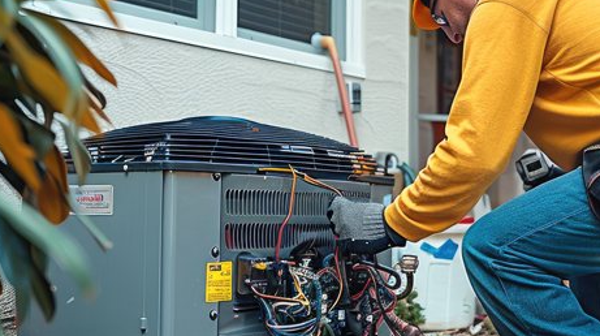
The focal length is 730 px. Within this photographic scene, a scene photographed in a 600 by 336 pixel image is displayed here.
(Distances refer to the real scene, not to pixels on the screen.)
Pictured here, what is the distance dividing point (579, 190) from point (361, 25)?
287 centimetres

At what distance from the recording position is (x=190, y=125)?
2308 mm

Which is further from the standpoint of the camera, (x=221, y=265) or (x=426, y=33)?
(x=426, y=33)

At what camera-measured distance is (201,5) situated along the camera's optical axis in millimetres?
3867

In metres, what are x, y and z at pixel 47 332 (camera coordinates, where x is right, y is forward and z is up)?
(-0.75, 2.29, -0.49)

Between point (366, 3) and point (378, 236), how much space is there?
276 cm

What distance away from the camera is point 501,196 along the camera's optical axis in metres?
7.45

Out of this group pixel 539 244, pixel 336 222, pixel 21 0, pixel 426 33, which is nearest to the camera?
pixel 21 0

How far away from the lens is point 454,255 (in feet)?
13.4

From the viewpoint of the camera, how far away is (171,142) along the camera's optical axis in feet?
6.94

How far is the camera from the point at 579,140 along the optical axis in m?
1.93

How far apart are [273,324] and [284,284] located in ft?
0.39

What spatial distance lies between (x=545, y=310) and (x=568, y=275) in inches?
6.2

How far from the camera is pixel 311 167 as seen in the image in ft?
7.89

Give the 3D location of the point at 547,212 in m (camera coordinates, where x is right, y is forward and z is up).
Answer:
(0.64, 1.83, -0.12)

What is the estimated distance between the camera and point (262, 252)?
224 centimetres

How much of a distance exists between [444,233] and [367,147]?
742 millimetres

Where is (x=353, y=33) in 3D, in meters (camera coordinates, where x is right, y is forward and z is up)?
(0.33, 4.48, 0.83)

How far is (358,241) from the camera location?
6.98 ft

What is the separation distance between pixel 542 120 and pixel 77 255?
61.6 inches

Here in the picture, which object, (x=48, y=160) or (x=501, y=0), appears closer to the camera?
(x=48, y=160)

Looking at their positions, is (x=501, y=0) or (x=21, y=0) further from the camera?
(x=501, y=0)

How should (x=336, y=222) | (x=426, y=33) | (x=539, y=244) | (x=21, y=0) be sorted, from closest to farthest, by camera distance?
(x=21, y=0)
(x=539, y=244)
(x=336, y=222)
(x=426, y=33)
